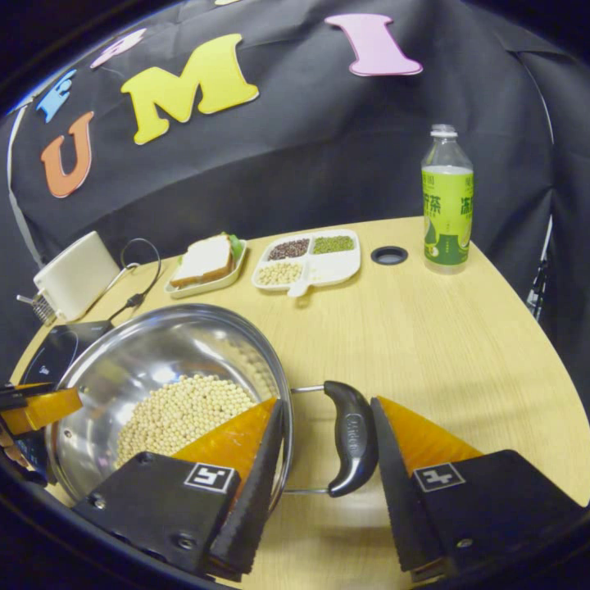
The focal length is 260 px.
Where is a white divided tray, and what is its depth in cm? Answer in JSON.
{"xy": [333, 267], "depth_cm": 36.0}
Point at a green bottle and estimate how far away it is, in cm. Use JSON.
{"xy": [447, 165], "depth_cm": 23.2}
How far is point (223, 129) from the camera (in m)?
0.464
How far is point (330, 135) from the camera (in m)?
0.483
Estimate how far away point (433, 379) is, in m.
0.205
